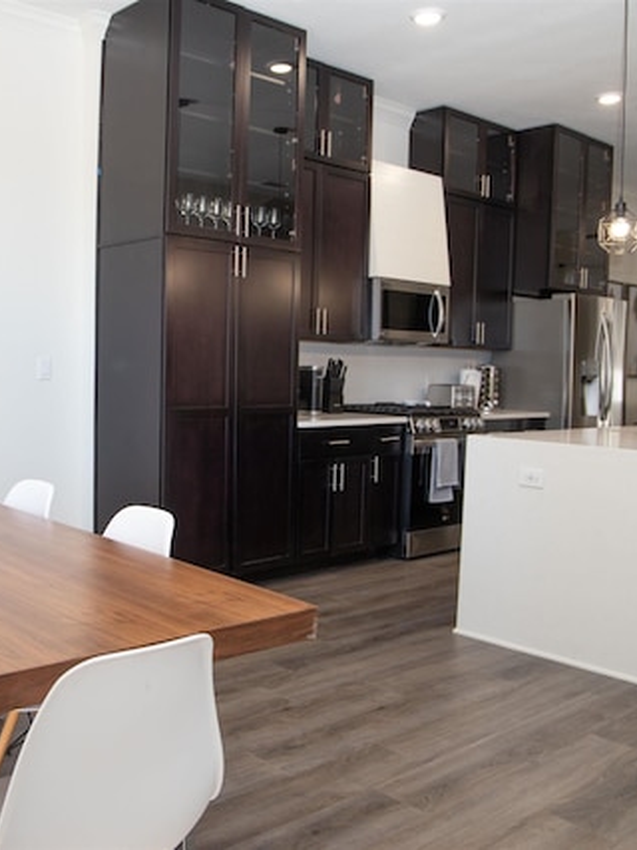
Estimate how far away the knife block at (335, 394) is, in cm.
538.5
